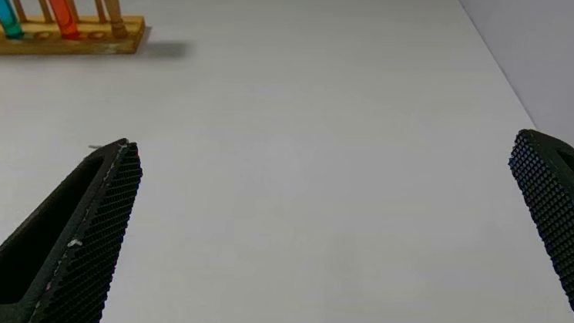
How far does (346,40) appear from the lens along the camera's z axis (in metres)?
0.624

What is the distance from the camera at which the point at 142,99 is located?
1.635 feet

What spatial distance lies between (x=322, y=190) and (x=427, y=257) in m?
0.099

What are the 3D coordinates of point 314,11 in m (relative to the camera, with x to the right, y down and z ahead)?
(0.038, -0.204, 0.686)

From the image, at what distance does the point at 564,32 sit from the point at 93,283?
49.1 cm

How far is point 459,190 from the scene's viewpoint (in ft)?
1.376

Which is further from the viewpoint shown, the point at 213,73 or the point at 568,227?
the point at 213,73

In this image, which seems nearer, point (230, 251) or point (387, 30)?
point (230, 251)

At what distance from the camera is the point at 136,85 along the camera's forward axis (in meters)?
0.517

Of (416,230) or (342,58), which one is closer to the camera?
(416,230)

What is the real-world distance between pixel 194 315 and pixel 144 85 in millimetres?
296

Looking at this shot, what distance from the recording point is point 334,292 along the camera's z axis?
1.061 ft

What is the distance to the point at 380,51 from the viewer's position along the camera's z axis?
605 millimetres

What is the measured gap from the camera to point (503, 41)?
1.906 feet

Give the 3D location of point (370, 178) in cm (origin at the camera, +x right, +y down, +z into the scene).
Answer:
(7.1, 1.4, 42.5)

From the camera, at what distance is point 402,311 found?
12.48 inches

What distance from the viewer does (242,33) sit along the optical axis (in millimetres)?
628

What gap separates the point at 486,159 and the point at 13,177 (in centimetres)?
39.6

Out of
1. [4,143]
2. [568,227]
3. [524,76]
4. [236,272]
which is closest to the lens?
[568,227]

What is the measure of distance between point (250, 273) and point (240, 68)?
291mm

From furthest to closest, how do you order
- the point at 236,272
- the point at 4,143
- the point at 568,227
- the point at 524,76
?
the point at 524,76
the point at 4,143
the point at 236,272
the point at 568,227

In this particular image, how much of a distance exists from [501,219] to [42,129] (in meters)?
0.395

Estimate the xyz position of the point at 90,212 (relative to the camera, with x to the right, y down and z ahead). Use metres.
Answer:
(-0.037, 0.009, 0.093)
